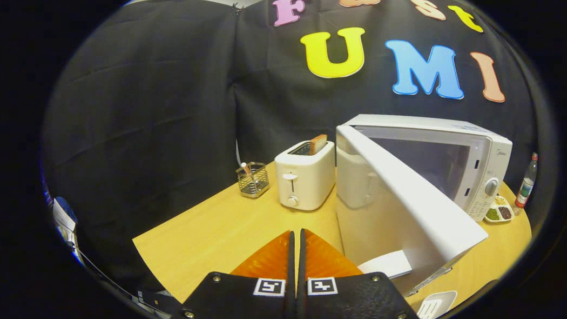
Q1. is the toaster near column 303, row 181 closer than 20 centimeters to the camera
A1. No.

Q2. is the point at column 180, row 252 closer than 75 centimeters to the camera
A2. Yes.

Q3. is the point at column 229, row 115 closer than 180 centimeters to the camera
A3. Yes.

Q4. is the point at column 291, row 168 closer than 59 centimeters to the camera
A4. Yes.

